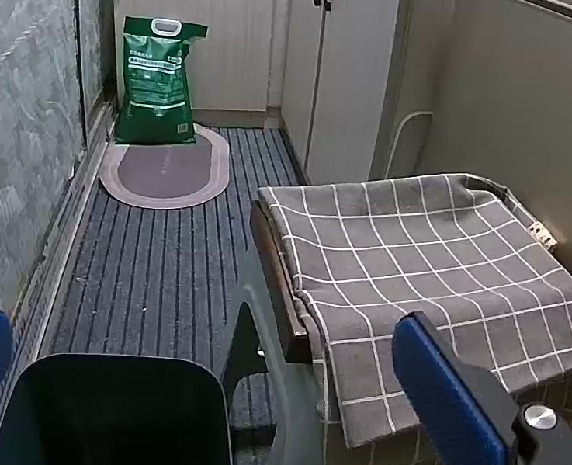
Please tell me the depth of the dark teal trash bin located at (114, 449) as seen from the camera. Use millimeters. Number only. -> 570
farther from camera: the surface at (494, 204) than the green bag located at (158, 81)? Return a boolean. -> False
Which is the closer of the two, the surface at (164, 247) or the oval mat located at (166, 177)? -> surface at (164, 247)
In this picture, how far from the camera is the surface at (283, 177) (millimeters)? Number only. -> 1448
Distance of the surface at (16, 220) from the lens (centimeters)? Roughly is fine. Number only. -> 69
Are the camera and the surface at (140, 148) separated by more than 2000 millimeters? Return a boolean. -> False
